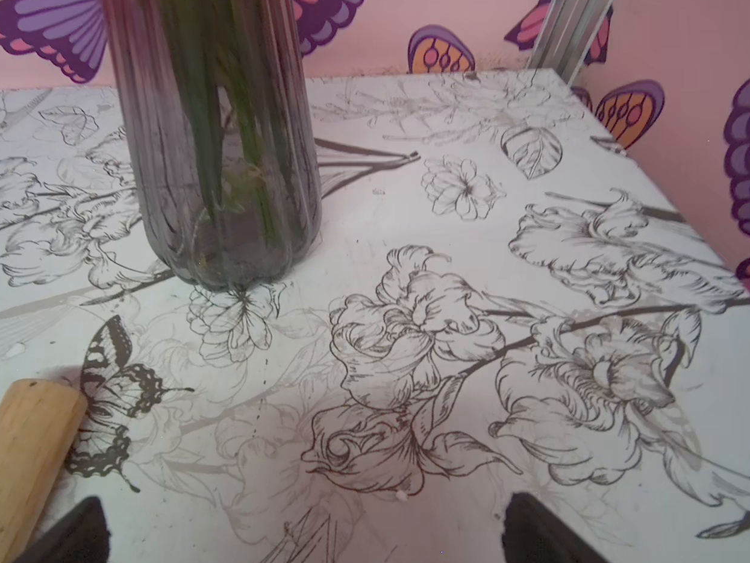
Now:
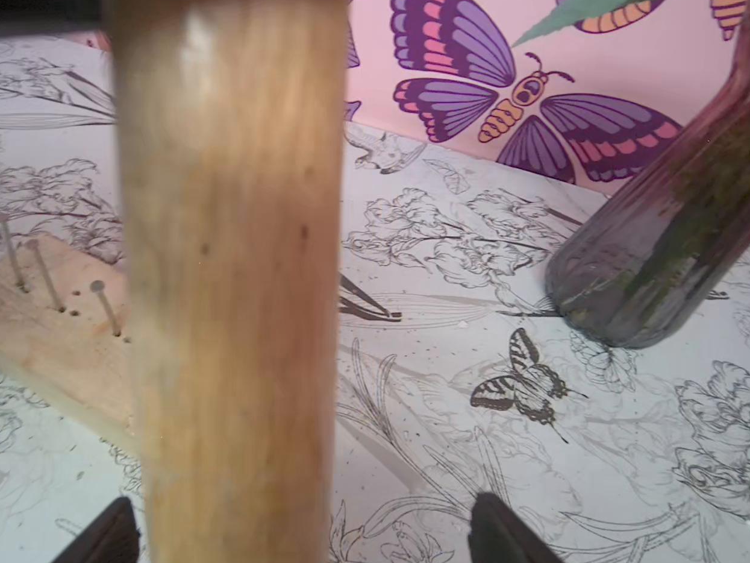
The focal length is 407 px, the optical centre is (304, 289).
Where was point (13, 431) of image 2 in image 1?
out of view
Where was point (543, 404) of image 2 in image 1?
[114, 437]
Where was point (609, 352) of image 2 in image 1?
[245, 299]
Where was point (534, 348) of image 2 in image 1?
[127, 341]
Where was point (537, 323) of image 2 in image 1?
[143, 298]
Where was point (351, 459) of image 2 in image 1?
out of view
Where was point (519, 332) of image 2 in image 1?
[109, 325]
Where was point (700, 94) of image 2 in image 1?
out of view
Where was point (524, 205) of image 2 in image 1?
hidden
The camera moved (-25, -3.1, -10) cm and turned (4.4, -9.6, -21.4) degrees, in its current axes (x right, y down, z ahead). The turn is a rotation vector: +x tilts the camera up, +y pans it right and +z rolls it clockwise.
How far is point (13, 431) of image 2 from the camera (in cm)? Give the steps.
In image 1: out of view, so can't triangulate
Estimated depth: about 24.4 cm
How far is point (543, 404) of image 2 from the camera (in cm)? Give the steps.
In image 1: (114, 437)
Lens distortion: small, but non-square pixels can throw off triangulation
Estimated depth: about 29.7 cm
